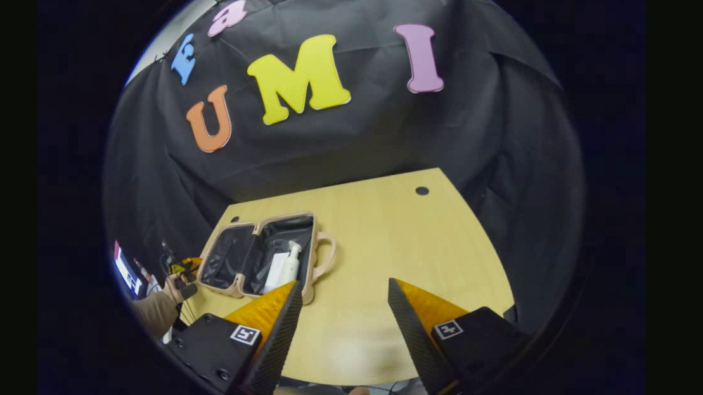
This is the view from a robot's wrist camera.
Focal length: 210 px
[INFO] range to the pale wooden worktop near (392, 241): 0.614 m
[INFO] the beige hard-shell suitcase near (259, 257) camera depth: 0.590 m
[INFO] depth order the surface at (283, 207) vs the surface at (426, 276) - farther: the surface at (283, 207)
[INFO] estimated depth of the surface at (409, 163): 0.869 m
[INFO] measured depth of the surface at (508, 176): 0.864 m
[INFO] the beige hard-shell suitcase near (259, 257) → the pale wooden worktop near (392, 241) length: 0.423 m
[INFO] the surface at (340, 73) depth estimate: 0.618 m
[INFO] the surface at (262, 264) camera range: 0.571 m
